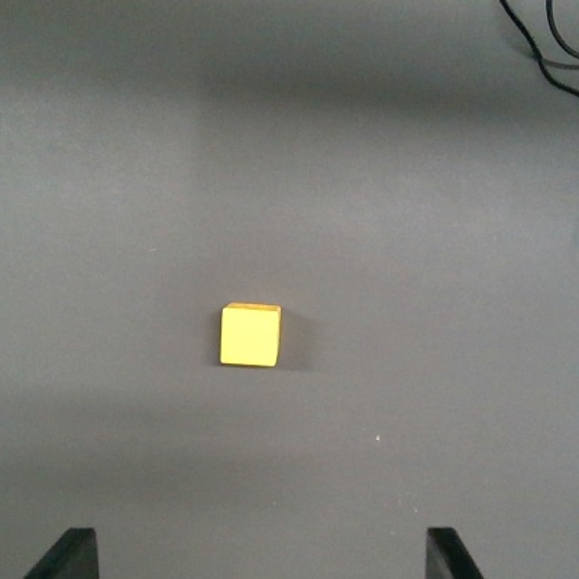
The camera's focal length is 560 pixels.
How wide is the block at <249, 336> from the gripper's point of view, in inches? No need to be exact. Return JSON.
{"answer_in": 2}
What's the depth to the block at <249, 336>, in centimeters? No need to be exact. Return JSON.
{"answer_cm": 50}
